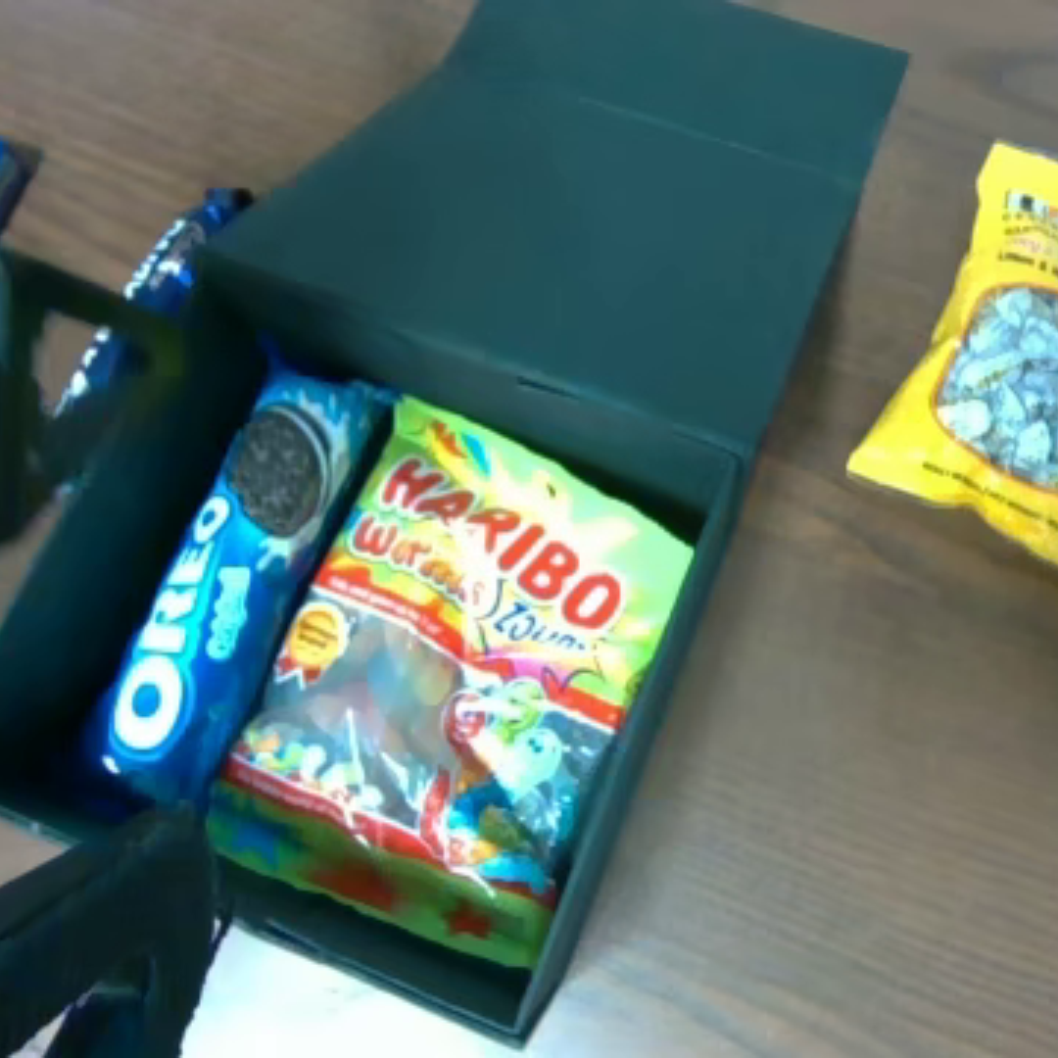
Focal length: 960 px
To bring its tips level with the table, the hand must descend 261 millimeters.
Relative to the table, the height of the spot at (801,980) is 0 millimeters.
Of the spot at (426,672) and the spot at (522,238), the spot at (522,238) is higher.
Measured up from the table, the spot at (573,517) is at 33 millimeters.
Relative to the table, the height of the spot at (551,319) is 68 millimeters.
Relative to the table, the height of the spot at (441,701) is 19 millimeters.
